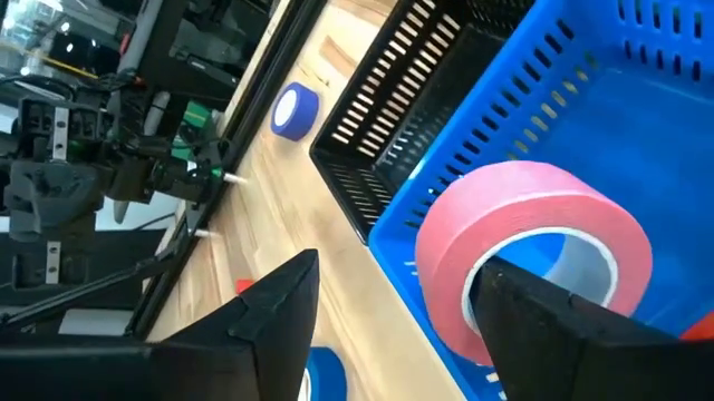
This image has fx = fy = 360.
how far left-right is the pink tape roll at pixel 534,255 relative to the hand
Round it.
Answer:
right: 7 cm
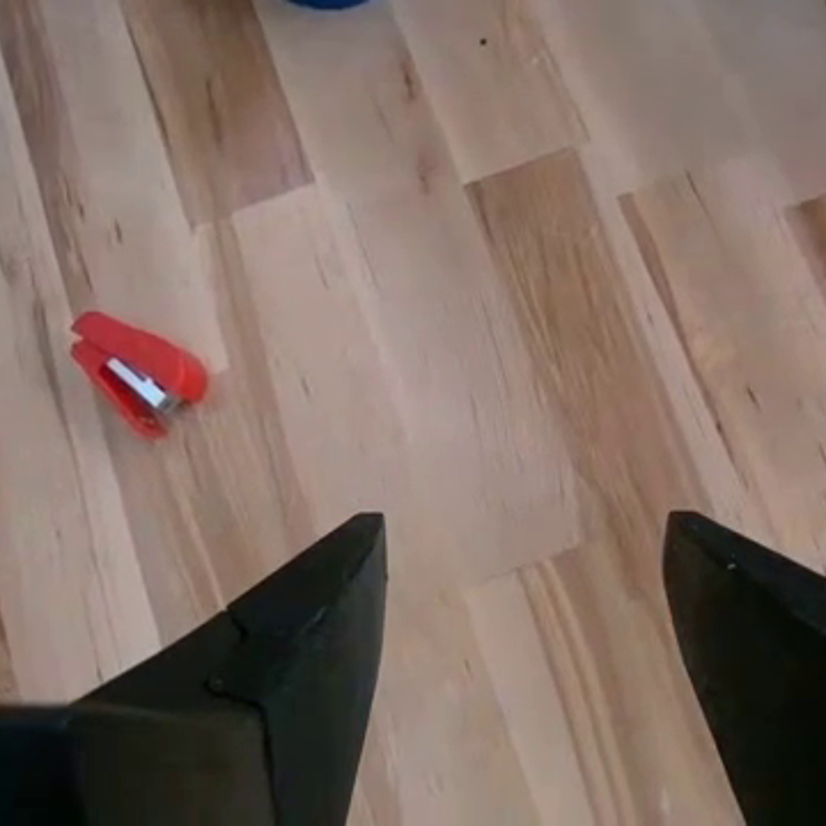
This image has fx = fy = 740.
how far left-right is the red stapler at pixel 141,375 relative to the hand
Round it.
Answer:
left: 11 cm
